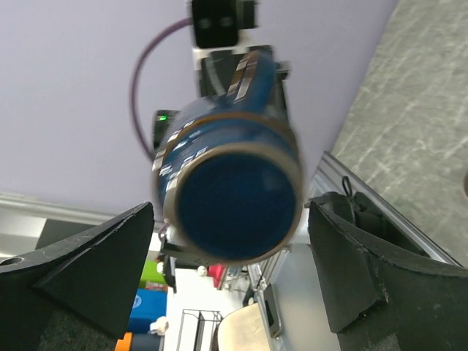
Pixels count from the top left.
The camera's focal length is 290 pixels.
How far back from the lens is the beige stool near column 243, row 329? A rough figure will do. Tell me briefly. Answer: That's 54 in.
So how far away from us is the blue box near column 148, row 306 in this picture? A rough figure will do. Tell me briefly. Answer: It's 99 in away.
